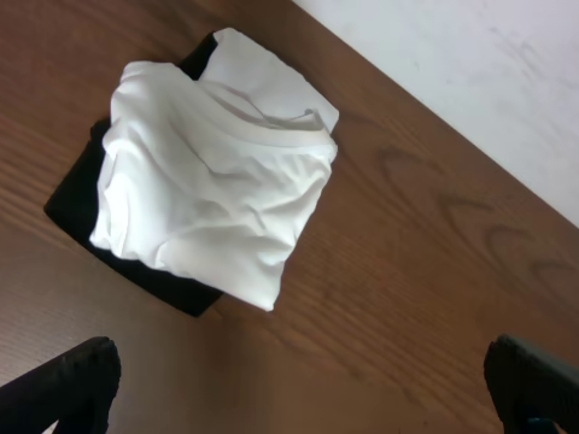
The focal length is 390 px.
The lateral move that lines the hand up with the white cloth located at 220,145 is 70mm to the left.
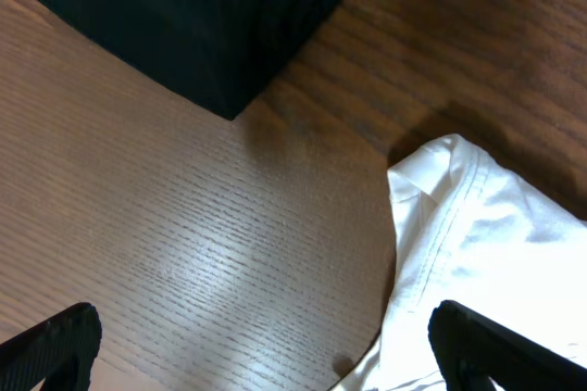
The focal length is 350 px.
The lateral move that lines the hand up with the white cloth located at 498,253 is 118mm to the right.
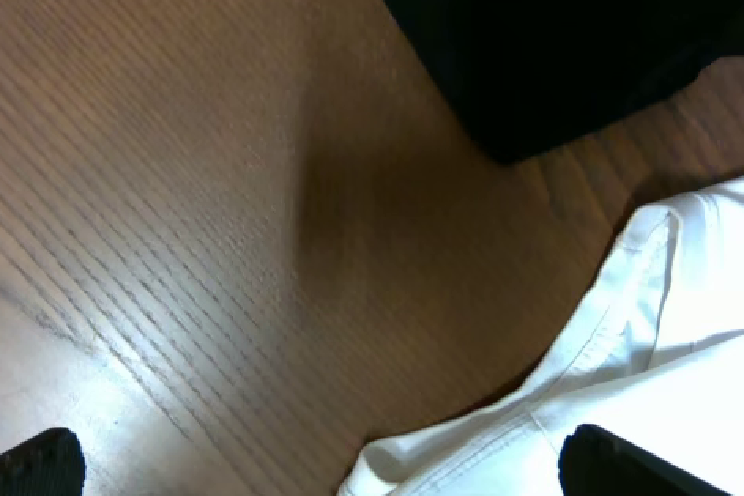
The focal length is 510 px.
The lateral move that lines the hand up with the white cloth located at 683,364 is 154mm to the right.
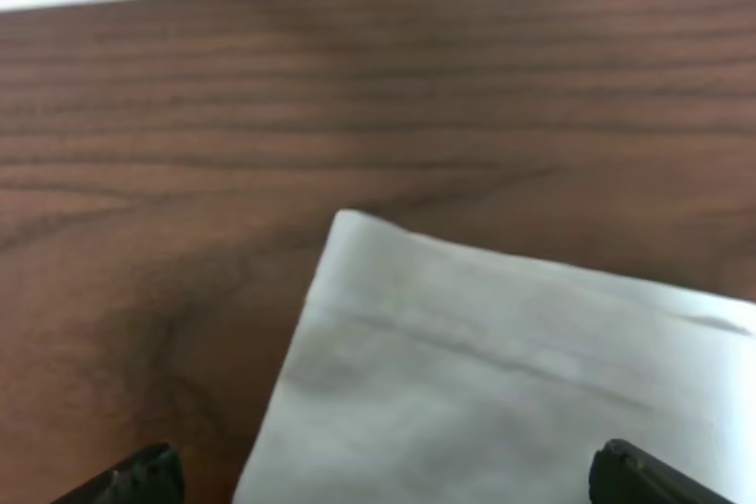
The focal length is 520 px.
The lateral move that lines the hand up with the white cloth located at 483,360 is 21mm to the right.
